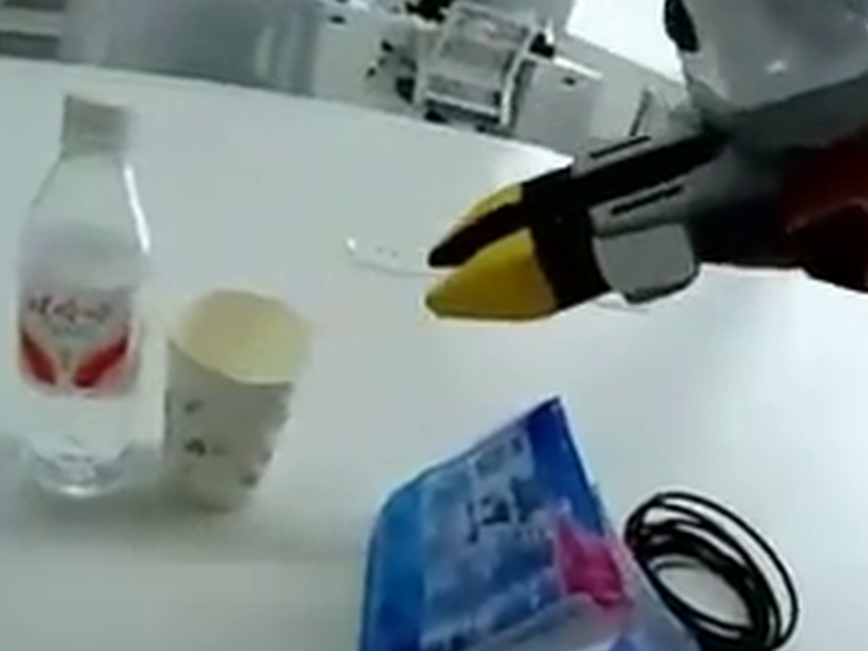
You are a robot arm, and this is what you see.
Query: To push the paper cup closer to the blue tissue pack, which way in the camera image should the gripper shove it, right or left?
Result: right
Query: When the blue tissue pack is pulled away from the paper cup, which side of the blue tissue pack goes last, left or right?
Result: left
Query: With image rows numbered from the top starting at zero, is the row number of the blue tissue pack smaller than that of the paper cup?
Result: no
